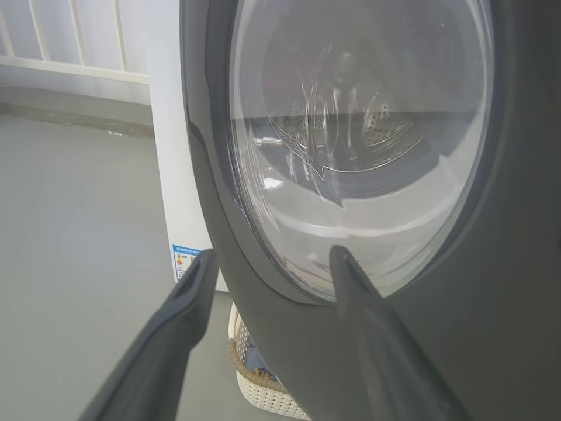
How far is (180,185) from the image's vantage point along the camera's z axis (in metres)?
0.47

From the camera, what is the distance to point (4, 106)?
1.14 m

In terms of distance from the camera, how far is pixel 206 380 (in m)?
0.49

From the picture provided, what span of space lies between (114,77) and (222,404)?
3.943 feet

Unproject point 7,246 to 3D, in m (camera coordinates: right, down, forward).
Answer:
(-0.636, 0.084, 0.658)

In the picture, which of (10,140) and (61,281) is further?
(10,140)

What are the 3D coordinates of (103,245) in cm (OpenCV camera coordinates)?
(-42.8, 8.7, 70.1)

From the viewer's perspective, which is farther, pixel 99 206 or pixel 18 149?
pixel 18 149

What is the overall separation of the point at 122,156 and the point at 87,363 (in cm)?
78.2

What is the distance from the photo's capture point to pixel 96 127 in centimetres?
118.2

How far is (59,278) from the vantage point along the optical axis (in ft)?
1.99

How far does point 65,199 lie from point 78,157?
10.72 inches

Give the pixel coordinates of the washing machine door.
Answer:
(527, 175)

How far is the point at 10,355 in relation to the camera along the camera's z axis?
473mm

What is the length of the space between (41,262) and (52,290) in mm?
97

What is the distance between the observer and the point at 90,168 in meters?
0.97

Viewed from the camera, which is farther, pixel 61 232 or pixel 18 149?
pixel 18 149

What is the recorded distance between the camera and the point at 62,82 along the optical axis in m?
1.21
